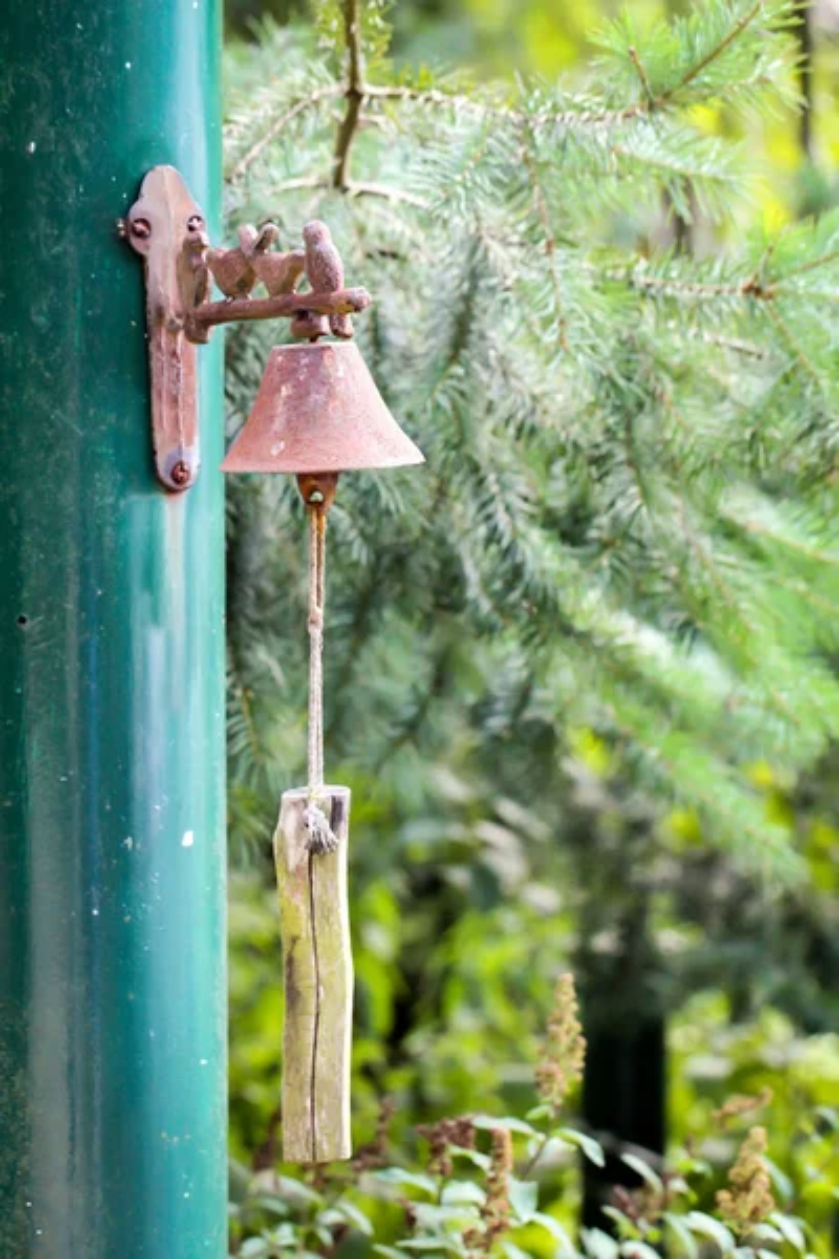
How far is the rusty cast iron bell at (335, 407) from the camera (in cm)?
322.9
